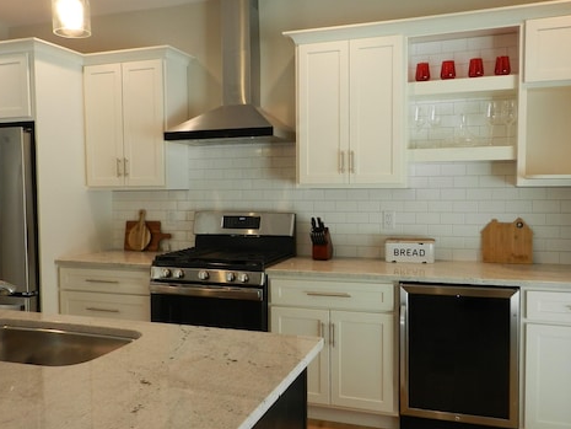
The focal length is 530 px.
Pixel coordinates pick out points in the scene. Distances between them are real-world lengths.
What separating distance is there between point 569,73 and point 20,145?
3.30 m

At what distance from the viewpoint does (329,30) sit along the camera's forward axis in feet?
10.6

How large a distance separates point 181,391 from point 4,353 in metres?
1.03

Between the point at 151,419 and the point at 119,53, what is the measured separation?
3.20 meters

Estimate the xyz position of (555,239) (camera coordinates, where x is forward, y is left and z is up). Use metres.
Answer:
(3.22, -1.63, -0.15)

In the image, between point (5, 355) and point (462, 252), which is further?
point (462, 252)

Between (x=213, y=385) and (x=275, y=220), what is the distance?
96.6 inches

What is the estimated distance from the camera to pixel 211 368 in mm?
1435

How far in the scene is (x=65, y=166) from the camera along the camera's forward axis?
373 cm

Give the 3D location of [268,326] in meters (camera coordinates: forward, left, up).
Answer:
(3.18, 0.10, -0.67)

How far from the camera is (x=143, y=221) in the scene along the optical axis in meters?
4.12

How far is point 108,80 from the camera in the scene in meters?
3.81

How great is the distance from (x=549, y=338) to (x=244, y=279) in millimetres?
1665

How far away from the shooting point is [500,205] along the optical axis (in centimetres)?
331

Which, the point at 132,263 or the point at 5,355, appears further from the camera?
the point at 132,263

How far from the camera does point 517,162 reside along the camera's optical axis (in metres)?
3.00

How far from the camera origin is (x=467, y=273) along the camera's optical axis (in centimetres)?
290

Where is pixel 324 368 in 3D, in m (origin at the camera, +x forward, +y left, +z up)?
(3.12, -0.23, -0.91)

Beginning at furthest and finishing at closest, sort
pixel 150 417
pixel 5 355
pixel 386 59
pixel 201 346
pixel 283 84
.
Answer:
pixel 283 84
pixel 386 59
pixel 5 355
pixel 201 346
pixel 150 417

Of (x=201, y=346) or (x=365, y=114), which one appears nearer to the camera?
(x=201, y=346)

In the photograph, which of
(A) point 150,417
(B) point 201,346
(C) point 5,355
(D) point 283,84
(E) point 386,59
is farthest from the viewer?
(D) point 283,84

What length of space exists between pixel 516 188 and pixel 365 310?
1.23 m

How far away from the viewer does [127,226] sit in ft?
13.7
